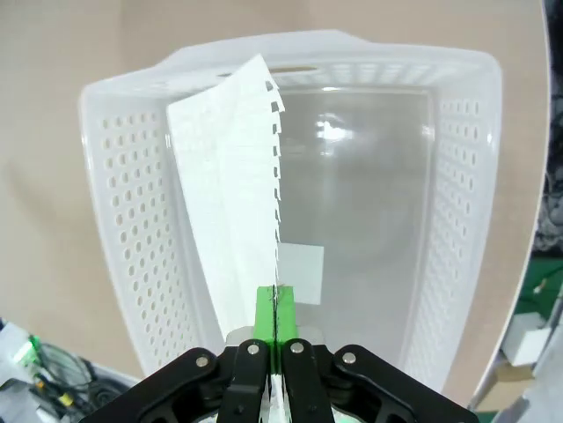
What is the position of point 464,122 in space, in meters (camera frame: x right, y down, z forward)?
(0.091, -0.049, 0.137)

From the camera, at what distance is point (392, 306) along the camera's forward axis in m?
0.229

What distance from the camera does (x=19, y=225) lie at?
0.998ft

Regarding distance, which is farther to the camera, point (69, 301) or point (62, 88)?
point (69, 301)

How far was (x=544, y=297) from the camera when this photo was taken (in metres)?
0.873

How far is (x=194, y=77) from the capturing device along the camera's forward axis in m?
0.150

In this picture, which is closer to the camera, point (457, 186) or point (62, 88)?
point (457, 186)

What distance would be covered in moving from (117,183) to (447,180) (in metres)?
0.197

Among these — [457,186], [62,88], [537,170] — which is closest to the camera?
[457,186]

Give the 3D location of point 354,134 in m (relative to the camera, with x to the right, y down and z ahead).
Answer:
(0.046, -0.054, 0.194)

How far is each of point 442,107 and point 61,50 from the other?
31.9 cm

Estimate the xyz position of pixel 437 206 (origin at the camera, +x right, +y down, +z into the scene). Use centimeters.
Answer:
(9.8, -0.9, 18.5)

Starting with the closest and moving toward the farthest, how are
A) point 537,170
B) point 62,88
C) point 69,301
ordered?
point 537,170 < point 62,88 < point 69,301

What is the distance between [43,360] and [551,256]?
170.3 centimetres

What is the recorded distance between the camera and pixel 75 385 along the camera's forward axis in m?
0.681

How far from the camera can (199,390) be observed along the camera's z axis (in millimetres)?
87

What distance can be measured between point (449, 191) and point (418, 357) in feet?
0.403

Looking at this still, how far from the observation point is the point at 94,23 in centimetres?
20.1

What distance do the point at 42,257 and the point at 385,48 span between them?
405mm

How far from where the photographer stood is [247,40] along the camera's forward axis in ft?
0.383

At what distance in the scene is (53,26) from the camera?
20.8cm

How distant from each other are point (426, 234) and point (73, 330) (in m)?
0.425

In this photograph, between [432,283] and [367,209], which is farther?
[367,209]
